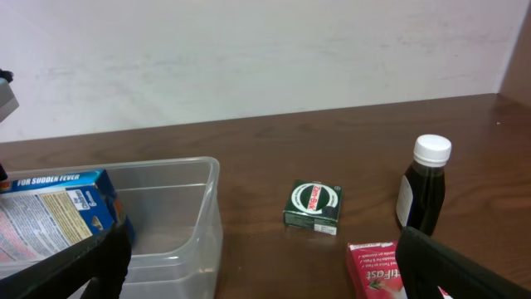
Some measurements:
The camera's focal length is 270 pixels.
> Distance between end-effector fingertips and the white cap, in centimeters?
around 22.2 cm
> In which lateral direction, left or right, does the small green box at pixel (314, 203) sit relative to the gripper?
right
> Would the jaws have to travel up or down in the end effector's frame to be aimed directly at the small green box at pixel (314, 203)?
down
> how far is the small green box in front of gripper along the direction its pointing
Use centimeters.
around 19.4 cm
